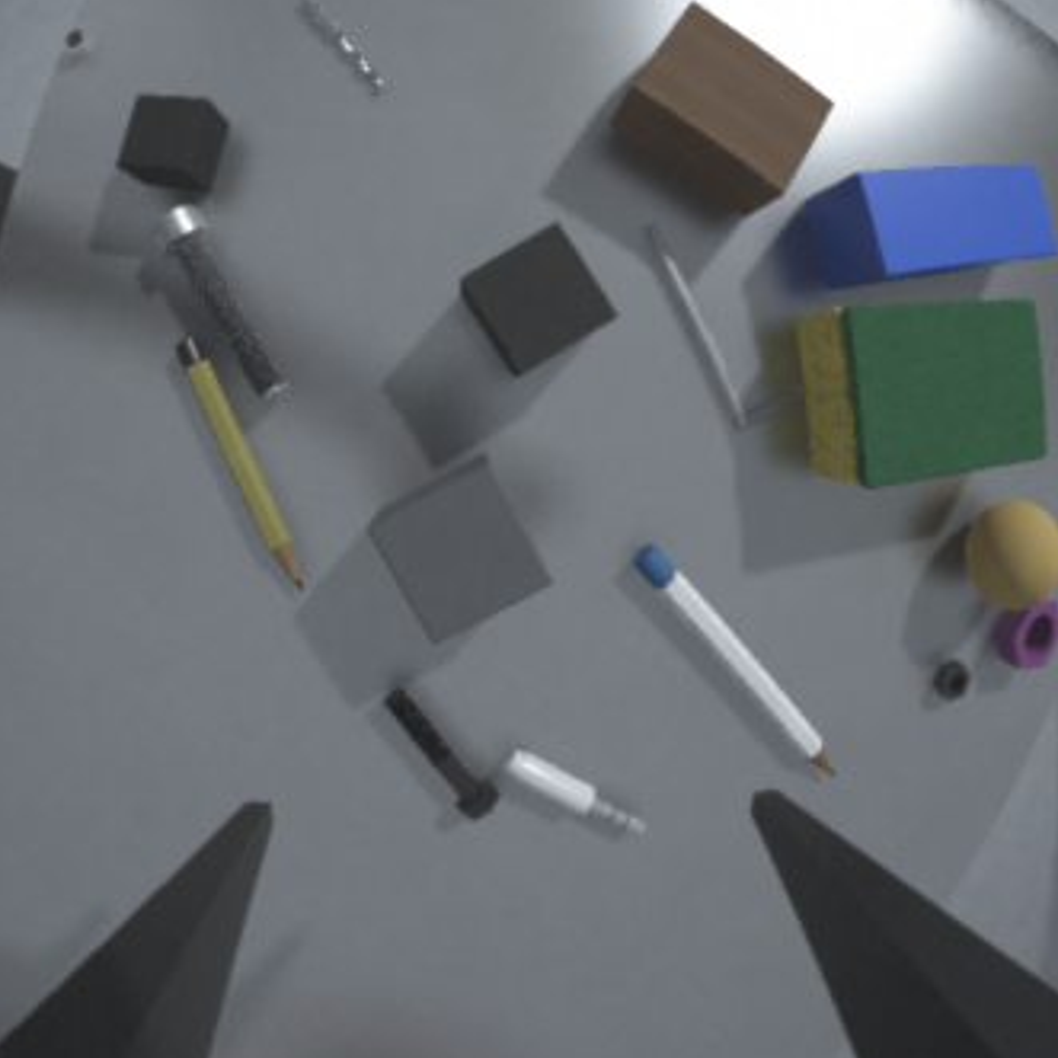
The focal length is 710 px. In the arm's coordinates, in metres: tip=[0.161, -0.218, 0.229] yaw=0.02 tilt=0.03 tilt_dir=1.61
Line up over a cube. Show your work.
Cube: at (458, 548)
Going straight down, the gripper lands at: (485, 586)
Error right in the picture: about -0.010 m
Error up in the picture: about 0.024 m
Picture right, in the arm's axes = (cos(yaw), sin(yaw)) = (cos(0.02), sin(0.02)) = (1.000, 0.020)
Picture up, in the arm's axes = (-sin(yaw), cos(yaw)) = (-0.020, 1.000)
Move = error right * picture right + error up * picture up = -0.010 * (1.000, 0.020) + 0.024 * (-0.020, 1.000) = (-0.010, 0.024) m
Goal = tip + move = (0.161, -0.218) + (-0.010, 0.024) = (0.151, -0.194) m
Length of the move = sqrt((-0.010)^2 + 0.024^2) = 0.026 m
Lined up before moving (within 0.02 m)? 0.026 >= 0.02, so no
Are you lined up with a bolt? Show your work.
Bolt: at (442, 755)
Going straight down, the gripper lands at: (485, 586)
Error right in the picture: about -0.016 m
Error up in the picture: about -0.064 m
Picture right, in the arm's axes = (cos(yaw), sin(yaw)) = (cos(0.02), sin(0.02)) = (1.000, 0.020)
Picture up, in the arm's axes = (-sin(yaw), cos(yaw)) = (-0.020, 1.000)
Move = error right * picture right + error up * picture up = -0.016 * (1.000, 0.020) + (-0.064) * (-0.020, 1.000) = (-0.015, -0.064) m
Goal = tip + move = (0.161, -0.218) + (-0.015, -0.064) = (0.146, -0.282) m
Length of the move = sqrt((-0.015)^2 + (-0.064)^2) = 0.066 m
Lined up (within 0.02 m)? 0.066 >= 0.02, so no
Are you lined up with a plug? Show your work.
Plug: at (564, 791)
Going straight down, the gripper lands at: (485, 586)
Error right in the picture: about 0.031 m
Error up in the picture: about -0.080 m
Picture right, in the arm's axes = (cos(yaw), sin(yaw)) = (cos(0.02), sin(0.02)) = (1.000, 0.020)
Picture up, in the arm's axes = (-sin(yaw), cos(yaw)) = (-0.020, 1.000)
Move = error right * picture right + error up * picture up = 0.031 * (1.000, 0.020) + (-0.080) * (-0.020, 1.000) = (0.033, -0.079) m
Goal = tip + move = (0.161, -0.218) + (0.033, -0.079) = (0.194, -0.297) m
Length of the move = sqrt(0.033^2 + (-0.079)^2) = 0.086 m
Lined up (within 0.02 m)? 0.086 >= 0.02, so no
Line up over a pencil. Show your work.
Pencil: at (730, 653)
Going straight down, the gripper lands at: (485, 586)
Error right in the picture: about 0.094 m
Error up in the picture: about -0.025 m
Picture right, in the arm's axes = (cos(yaw), sin(yaw)) = (cos(0.02), sin(0.02)) = (1.000, 0.020)
Picture up, in the arm's axes = (-sin(yaw), cos(yaw)) = (-0.020, 1.000)
Move = error right * picture right + error up * picture up = 0.094 * (1.000, 0.020) + (-0.025) * (-0.020, 1.000) = (0.095, -0.023) m
Goal = tip + move = (0.161, -0.218) + (0.095, -0.023) = (0.256, -0.241) m
Length of the move = sqrt(0.095^2 + (-0.023)^2) = 0.098 m
Lined up before moving (within 0.02 m)? 0.098 >= 0.02, so no
